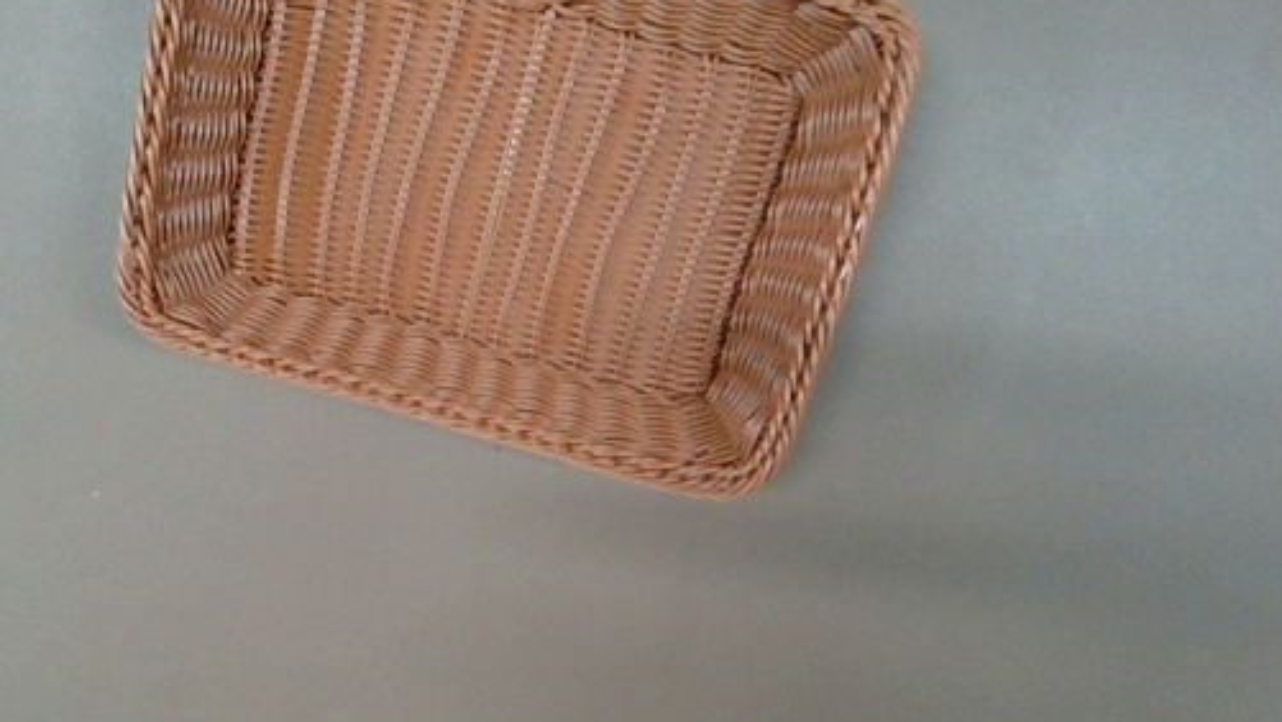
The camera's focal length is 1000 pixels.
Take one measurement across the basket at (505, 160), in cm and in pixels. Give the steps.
Real size ≈ 34.3 cm
Opposite edges: (148, 57), (854, 260)
Size in pixels = √((854 − 148)² + (260 − 57)²) = 735 px
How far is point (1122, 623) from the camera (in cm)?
57.5
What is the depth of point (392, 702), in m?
0.61
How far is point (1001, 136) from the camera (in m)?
0.51
